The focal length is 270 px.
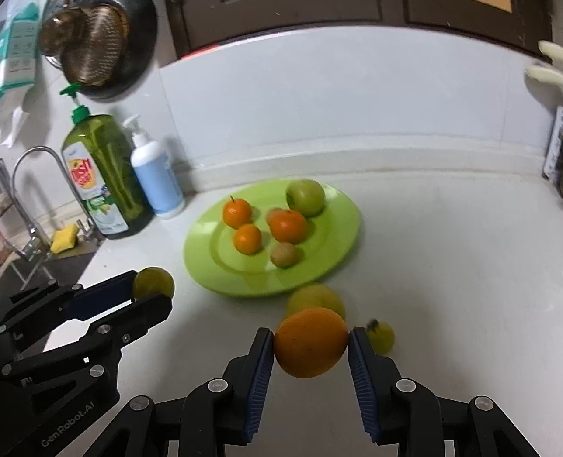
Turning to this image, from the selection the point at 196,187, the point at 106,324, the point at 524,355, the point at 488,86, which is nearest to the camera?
the point at 106,324

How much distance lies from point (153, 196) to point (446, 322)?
1.461 ft

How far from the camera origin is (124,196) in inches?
15.62

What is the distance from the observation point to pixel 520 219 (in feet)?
0.924

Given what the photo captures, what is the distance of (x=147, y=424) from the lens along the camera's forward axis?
0.052m

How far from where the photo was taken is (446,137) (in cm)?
38.9

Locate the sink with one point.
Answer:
(23,263)

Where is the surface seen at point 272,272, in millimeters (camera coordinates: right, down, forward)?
(-9, 46, 283)

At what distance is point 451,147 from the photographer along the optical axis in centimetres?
38.6

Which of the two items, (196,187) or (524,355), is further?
(196,187)

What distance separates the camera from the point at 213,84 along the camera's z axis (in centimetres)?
38.6

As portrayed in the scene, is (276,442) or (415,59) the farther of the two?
(415,59)

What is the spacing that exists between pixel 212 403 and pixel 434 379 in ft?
0.613

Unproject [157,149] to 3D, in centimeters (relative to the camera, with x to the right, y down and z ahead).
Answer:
(-19.8, -13.0, 38.5)

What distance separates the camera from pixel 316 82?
1.220ft

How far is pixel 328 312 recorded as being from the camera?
0.371 feet

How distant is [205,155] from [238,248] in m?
0.243

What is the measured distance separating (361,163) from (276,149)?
14.6 cm
